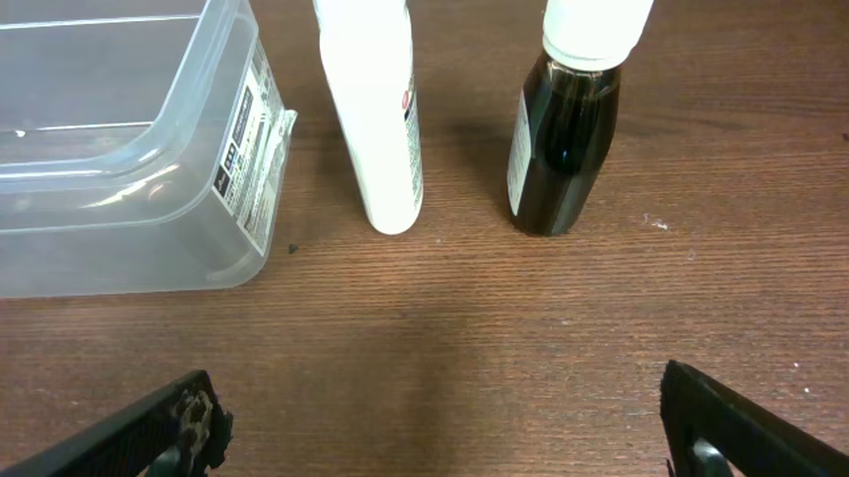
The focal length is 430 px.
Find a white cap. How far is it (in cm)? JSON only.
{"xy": [593, 27], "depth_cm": 12.6}
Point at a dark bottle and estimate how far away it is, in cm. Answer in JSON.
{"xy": [571, 92], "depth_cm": 14.5}
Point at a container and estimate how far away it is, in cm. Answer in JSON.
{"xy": [113, 74], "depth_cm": 24.0}
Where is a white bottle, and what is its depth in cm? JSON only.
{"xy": [366, 35], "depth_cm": 12.8}
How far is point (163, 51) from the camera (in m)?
0.23
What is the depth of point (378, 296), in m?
0.20
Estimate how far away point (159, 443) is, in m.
0.07
